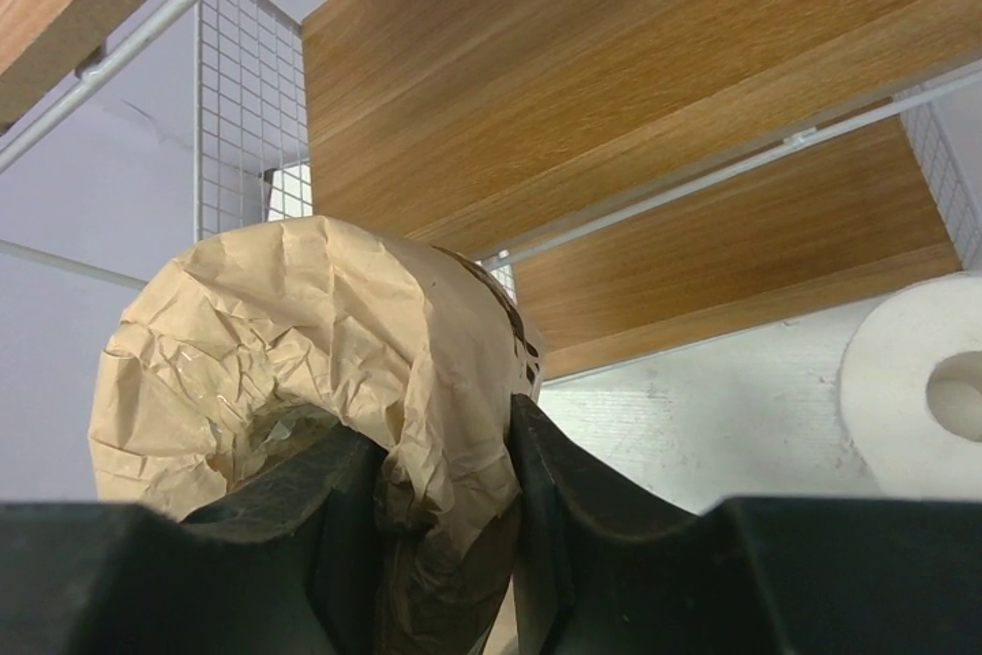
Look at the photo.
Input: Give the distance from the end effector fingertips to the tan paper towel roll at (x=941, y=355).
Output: About 251 mm
